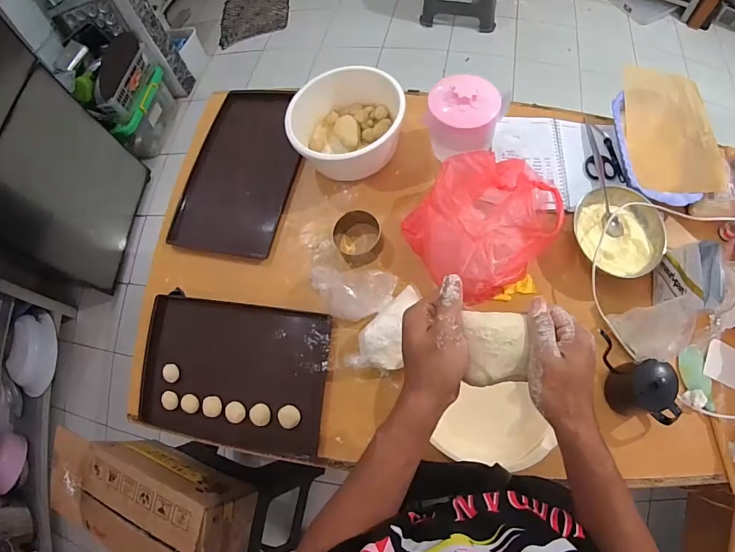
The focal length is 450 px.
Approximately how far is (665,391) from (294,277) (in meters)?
0.63

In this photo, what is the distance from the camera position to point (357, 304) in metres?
0.74

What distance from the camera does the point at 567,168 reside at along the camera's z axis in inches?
30.05

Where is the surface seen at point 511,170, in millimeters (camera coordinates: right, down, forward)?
(245, -188, 733)

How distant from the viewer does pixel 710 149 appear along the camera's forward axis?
25.73 inches

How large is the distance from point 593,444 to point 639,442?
1.225 feet

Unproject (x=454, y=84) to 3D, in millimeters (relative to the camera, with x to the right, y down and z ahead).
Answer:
(128, -318, 677)

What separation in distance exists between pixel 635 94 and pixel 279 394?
88.2 cm

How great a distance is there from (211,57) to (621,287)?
2147mm

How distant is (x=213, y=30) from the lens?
203.3 centimetres

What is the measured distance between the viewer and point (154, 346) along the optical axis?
78.4 centimetres

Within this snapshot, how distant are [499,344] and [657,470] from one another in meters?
0.49

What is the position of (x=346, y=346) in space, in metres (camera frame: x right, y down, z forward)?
(-0.035, 0.114, 0.725)

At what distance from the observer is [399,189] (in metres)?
0.81

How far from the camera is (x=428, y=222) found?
2.280 feet

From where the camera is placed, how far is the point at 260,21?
2007 mm

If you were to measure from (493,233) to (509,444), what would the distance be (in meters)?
0.33

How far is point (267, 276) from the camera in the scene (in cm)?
79.8
